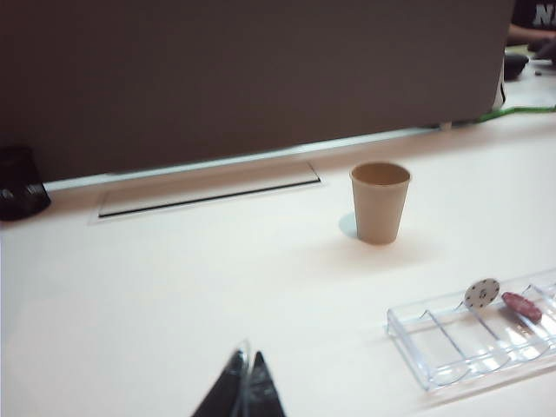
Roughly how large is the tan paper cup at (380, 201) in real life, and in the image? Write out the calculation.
Actual span ≈ 10.6 cm
Edge pixels: (380, 162), (380, 243)
Apparent span = 243 - 162 = 81 px
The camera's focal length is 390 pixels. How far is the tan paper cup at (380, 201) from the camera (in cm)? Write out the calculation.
Distance = focal length * actual span / apparent span = 390 * 10.6 / 81 = 51.0 cm
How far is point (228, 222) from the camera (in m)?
0.594
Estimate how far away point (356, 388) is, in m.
0.345
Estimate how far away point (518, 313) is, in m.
0.389
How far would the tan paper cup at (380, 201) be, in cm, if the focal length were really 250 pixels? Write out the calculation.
Distance = focal length * actual span / apparent span = 250 * 10.6 / 81 = 32.7 cm
